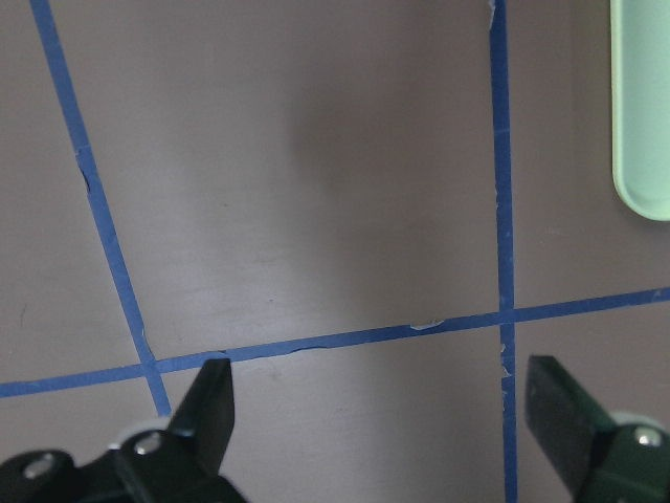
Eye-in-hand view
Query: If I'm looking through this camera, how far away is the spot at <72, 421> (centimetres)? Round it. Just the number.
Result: 34
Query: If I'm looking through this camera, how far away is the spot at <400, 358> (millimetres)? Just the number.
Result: 331
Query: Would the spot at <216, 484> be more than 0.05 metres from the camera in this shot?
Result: Yes.
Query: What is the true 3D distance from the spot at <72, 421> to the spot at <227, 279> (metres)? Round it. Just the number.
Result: 0.16
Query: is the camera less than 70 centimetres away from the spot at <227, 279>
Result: Yes.
